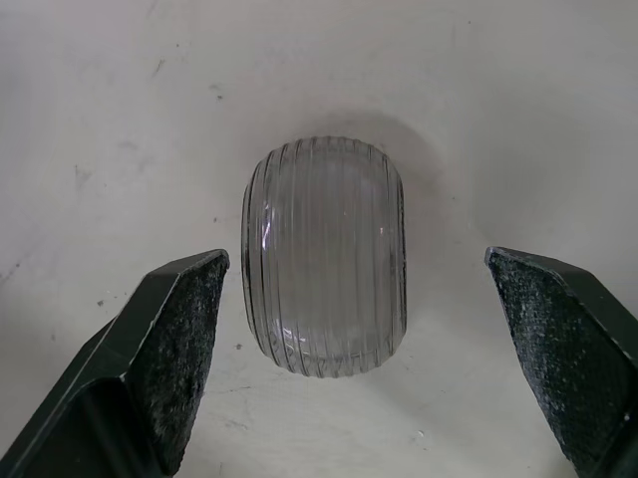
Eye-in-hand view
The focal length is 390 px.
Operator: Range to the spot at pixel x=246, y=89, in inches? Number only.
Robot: 4.8
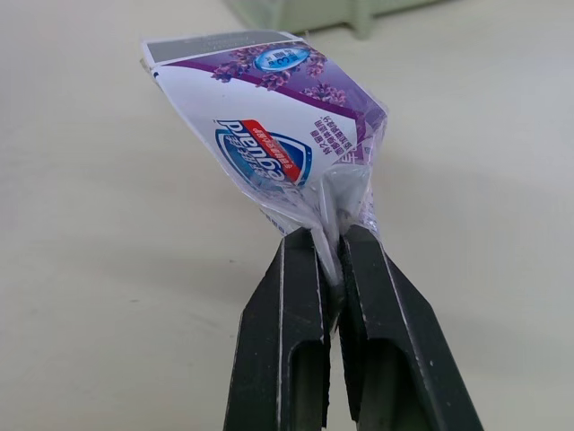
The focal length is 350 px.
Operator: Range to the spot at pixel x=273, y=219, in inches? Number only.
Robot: 4.0
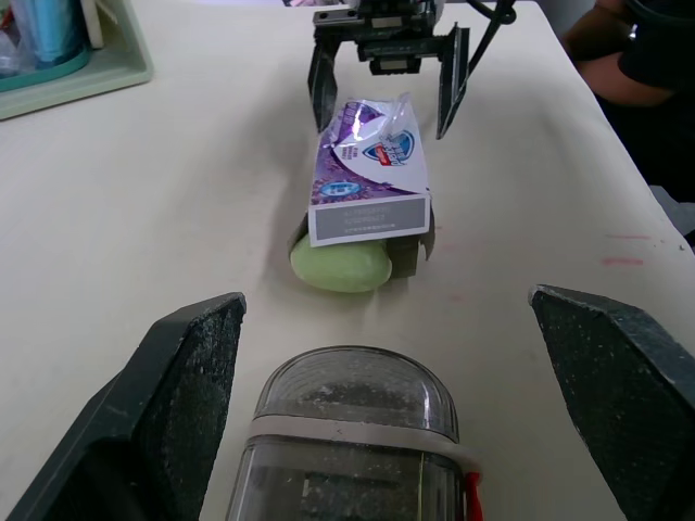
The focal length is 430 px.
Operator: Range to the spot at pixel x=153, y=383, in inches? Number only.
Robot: 2.4
